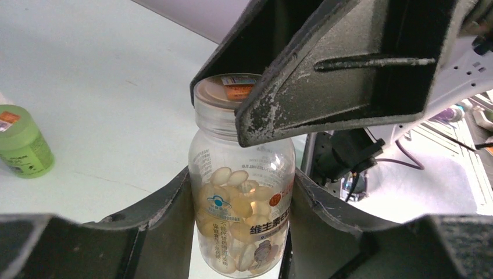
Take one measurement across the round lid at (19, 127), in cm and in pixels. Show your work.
Real span: about 4.9 cm
Edge pixels: (19, 107), (19, 147)
Span in the image = 147 - 107 = 40 px
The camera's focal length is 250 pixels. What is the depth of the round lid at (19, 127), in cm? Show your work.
Distance = focal length * real span / span in the image = 250 * 4.9 / 40 = 30.6 cm
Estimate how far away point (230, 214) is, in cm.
10.2
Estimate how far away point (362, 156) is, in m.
0.420
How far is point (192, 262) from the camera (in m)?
0.366
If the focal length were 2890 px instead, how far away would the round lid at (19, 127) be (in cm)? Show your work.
Distance = focal length * real span / span in the image = 2890 * 4.9 / 40 = 354.0 cm
